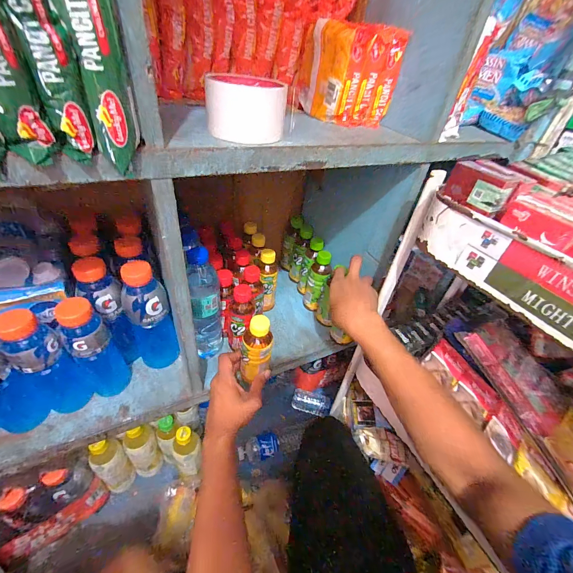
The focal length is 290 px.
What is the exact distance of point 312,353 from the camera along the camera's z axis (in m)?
0.584

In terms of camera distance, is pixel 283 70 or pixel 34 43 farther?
pixel 283 70

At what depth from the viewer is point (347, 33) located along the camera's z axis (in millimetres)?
337

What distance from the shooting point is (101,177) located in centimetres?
23.6

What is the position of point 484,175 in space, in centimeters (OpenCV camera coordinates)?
(19.1, -10.7, 27.8)

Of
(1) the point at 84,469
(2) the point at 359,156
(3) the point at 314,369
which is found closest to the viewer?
(2) the point at 359,156

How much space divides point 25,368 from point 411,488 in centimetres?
66.5

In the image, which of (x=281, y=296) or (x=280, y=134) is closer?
(x=280, y=134)

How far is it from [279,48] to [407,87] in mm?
189

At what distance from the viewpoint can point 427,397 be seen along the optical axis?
0.344 meters

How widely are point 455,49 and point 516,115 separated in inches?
8.86

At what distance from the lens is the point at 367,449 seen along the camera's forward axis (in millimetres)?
582

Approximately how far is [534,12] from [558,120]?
0.240 m

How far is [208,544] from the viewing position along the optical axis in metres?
0.322

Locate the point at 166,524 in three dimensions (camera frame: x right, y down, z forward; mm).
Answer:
(-254, 503, 610)

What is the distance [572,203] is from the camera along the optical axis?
0.293 metres

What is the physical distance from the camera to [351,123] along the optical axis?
41.1 cm

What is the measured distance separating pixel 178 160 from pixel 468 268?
0.306 metres

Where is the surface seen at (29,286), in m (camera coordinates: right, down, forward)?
(-0.350, 0.000, 0.393)

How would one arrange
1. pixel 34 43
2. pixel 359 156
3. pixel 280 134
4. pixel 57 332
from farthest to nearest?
pixel 57 332 > pixel 359 156 > pixel 280 134 > pixel 34 43

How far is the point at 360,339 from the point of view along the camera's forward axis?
0.399 meters

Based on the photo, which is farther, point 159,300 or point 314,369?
point 314,369

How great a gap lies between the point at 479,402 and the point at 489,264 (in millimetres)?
237
